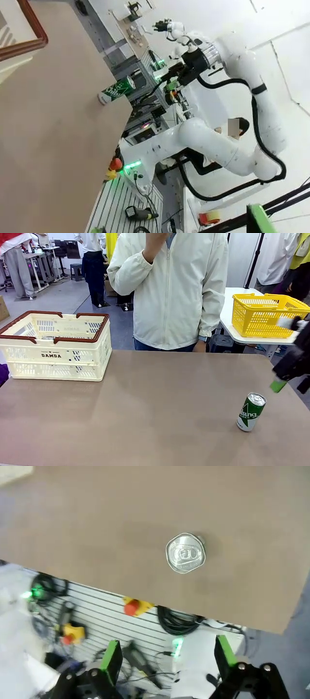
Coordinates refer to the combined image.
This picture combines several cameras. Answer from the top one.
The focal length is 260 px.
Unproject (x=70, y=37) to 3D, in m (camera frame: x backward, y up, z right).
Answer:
(-0.872, 0.288, -0.301)

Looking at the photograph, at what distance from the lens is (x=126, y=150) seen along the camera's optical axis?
1.131 m

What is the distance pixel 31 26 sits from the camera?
0.338m

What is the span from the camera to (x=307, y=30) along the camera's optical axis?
351.9cm

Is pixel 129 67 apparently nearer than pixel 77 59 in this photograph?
No

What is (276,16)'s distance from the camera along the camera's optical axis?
11.618ft

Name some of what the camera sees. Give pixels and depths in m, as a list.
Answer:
- green can (116, 91): 0.885 m

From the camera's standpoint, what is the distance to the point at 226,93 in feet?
13.780

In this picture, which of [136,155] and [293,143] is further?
[293,143]

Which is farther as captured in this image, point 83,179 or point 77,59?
point 77,59

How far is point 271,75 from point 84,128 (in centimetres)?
398.8

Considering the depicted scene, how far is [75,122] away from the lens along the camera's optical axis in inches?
26.95

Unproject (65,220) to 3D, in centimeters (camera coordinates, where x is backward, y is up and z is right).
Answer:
(-48.1, -20.9, -18.8)

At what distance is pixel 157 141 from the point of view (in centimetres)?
110.2

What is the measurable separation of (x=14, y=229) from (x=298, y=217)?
287.2 centimetres

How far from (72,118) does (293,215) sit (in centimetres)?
273.0

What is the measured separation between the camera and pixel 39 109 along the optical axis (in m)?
0.564

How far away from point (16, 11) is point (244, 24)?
12.978 feet
